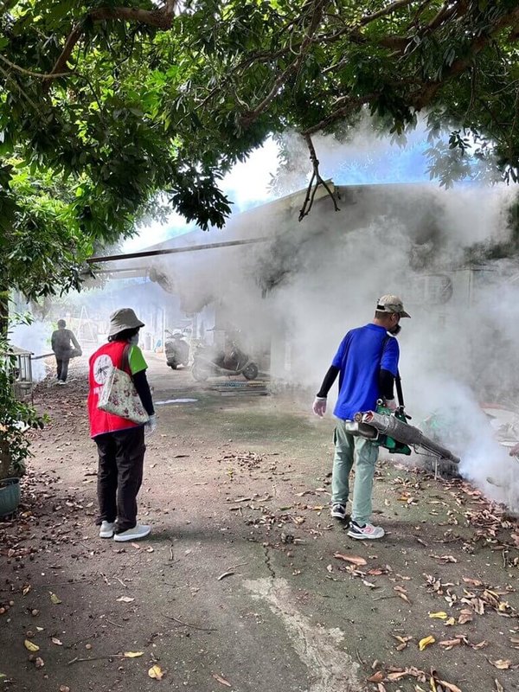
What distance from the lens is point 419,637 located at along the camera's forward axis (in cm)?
279

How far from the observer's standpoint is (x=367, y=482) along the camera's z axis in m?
4.03

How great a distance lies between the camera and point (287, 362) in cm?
1245

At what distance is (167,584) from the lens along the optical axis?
331 centimetres

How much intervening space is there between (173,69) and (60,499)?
16.0 feet

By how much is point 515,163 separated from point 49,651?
21.3 ft

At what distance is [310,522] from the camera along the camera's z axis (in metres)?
4.37

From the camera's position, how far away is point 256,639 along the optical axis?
108 inches

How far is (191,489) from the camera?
5.23 meters

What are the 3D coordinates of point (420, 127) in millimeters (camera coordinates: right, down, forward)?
(2466, -3339, 7387)

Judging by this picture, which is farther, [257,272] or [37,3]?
[257,272]

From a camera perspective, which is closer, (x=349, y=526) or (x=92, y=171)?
(x=92, y=171)

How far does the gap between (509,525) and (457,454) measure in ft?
5.13

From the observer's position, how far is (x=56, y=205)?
5.13 meters

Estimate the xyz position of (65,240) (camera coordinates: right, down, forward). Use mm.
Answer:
(-2046, -1107, 5090)

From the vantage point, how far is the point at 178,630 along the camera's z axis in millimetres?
2812

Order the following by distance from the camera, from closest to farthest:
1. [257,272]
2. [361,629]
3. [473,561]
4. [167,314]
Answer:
1. [361,629]
2. [473,561]
3. [257,272]
4. [167,314]

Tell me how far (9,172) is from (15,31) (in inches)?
44.4

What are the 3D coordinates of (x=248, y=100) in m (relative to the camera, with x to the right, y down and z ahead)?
(-0.13, -2.91, 5.73)

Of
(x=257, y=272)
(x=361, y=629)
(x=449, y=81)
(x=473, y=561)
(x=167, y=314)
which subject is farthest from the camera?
(x=167, y=314)

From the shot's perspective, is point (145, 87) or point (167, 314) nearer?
point (145, 87)

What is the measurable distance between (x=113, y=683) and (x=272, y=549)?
1.67 meters

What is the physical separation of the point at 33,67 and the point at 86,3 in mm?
532
